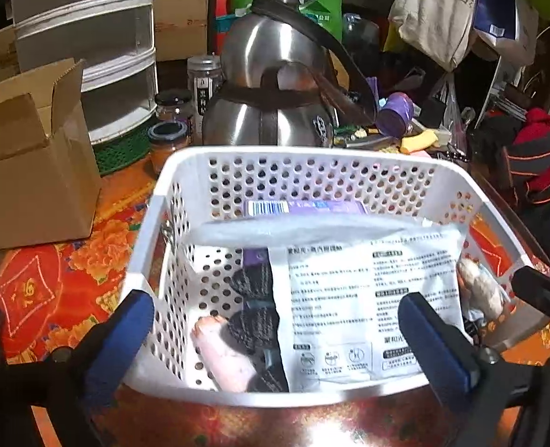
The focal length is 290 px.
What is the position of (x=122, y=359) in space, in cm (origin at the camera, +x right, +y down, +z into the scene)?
(-5.2, 4.7, 8.0)

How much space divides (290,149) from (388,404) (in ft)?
0.839

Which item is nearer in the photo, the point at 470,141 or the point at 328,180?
the point at 328,180

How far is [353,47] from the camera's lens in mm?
873

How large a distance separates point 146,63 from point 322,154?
319 mm

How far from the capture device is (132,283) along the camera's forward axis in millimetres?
146

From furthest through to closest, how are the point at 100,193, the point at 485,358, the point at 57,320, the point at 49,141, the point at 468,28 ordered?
the point at 468,28
the point at 100,193
the point at 57,320
the point at 49,141
the point at 485,358

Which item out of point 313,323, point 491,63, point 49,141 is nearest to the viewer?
point 313,323

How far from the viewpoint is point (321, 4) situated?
71.7cm

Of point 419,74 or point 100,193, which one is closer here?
point 100,193

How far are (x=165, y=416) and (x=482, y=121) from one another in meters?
1.035

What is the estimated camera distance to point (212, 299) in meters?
0.272

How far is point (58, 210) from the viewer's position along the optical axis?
10.49 inches

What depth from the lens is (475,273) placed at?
187 millimetres

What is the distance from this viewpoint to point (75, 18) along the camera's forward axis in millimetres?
224

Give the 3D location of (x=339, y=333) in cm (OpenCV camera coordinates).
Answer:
(4.4, 7.6, 18.5)

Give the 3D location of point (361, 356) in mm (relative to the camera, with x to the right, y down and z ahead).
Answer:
(60, 93, 179)

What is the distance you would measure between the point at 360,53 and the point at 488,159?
1.916 ft

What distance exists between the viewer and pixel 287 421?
201 mm

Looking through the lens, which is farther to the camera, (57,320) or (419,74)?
(419,74)

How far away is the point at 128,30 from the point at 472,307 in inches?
20.23

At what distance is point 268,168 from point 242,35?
5.64 inches

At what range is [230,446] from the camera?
0.594 ft
